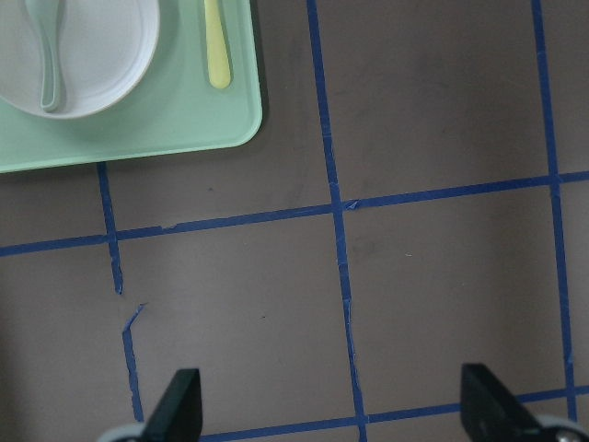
In the wrist camera image, pointing straight at the plate at pixel (107, 36) requires the gripper to move up.
The gripper's remaining advance to be level with the plate at pixel (107, 36) is 12.1 inches.
The left/right gap between the gripper fingers and the plate at pixel (107, 36) measures 8.4 inches left.
